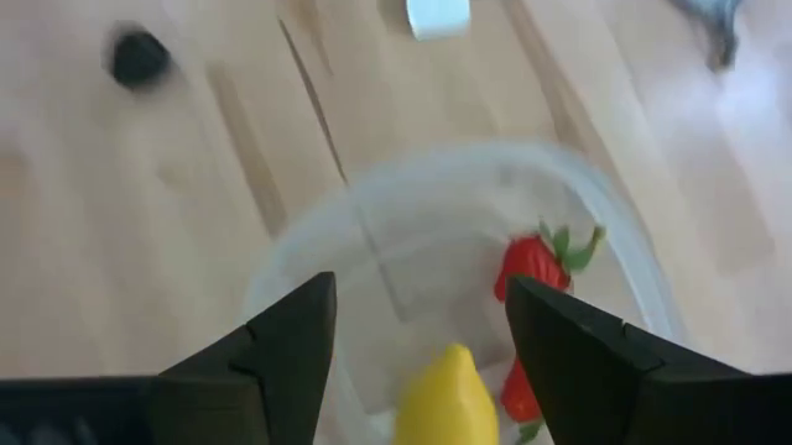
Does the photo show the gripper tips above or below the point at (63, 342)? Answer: The gripper tips appear above the point at (63, 342) in the photo.
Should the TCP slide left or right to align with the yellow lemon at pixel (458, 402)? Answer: Confirmed: right.
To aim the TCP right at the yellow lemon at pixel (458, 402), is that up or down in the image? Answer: Go down to aim at the yellow lemon at pixel (458, 402).
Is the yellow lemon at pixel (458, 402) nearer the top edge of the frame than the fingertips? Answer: Nope.
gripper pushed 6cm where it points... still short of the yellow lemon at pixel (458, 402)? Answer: Nope.
